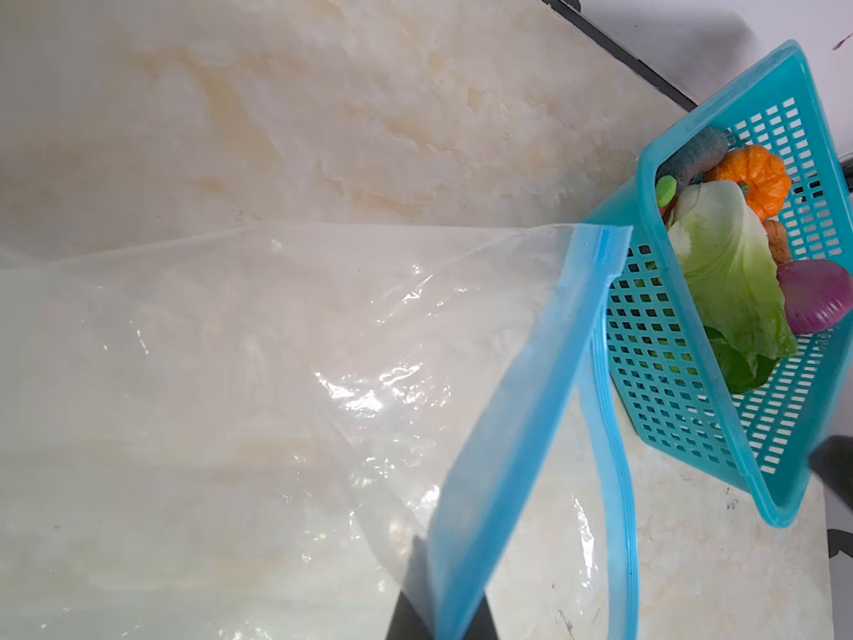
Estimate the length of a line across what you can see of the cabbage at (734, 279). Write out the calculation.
Actual size ≈ 16.2 cm
Edge pixels: (698, 185), (770, 373)
Apparent size = √((770 - 698)² + (373 - 185)²) = 201 px
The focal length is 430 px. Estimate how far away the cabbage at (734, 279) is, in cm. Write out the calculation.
Distance = focal length · actual size / apparent size = 430 · 16.2 / 201 = 34.7 cm
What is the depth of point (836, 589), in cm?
61.9
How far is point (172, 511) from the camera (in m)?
0.20
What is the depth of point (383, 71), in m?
0.28
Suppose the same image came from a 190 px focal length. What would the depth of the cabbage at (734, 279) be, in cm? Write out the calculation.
Distance = focal length · actual size / apparent size = 190 · 16.2 / 201 = 15.3 cm
